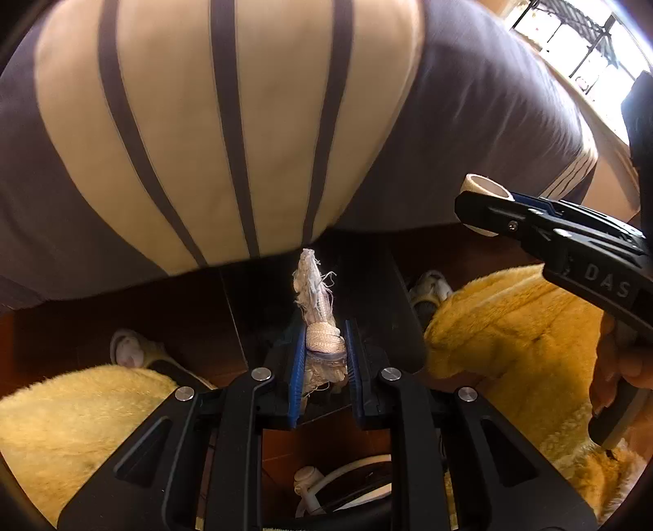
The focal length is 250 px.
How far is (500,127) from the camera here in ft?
0.50

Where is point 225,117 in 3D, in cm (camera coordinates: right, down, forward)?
(-4.9, -7.0, 9.9)

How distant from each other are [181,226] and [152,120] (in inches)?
3.60

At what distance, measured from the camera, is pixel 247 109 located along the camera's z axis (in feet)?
0.33

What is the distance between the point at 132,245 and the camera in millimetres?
155

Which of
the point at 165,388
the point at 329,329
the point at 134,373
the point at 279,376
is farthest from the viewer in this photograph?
the point at 165,388

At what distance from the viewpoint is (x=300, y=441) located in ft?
1.23

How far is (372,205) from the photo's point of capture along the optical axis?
0.23m

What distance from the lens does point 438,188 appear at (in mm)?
225

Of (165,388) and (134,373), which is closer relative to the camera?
(134,373)

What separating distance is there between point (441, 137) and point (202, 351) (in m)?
0.46

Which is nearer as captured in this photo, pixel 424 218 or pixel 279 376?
pixel 279 376

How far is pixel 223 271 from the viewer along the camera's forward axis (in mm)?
242

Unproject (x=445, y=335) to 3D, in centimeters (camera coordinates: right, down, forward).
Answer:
(17.6, 10.7, 33.2)

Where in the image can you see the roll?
(486, 188)

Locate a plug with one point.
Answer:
(310, 482)

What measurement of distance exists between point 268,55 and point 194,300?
0.43m

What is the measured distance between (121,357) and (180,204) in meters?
0.34

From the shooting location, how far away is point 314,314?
0.12 m
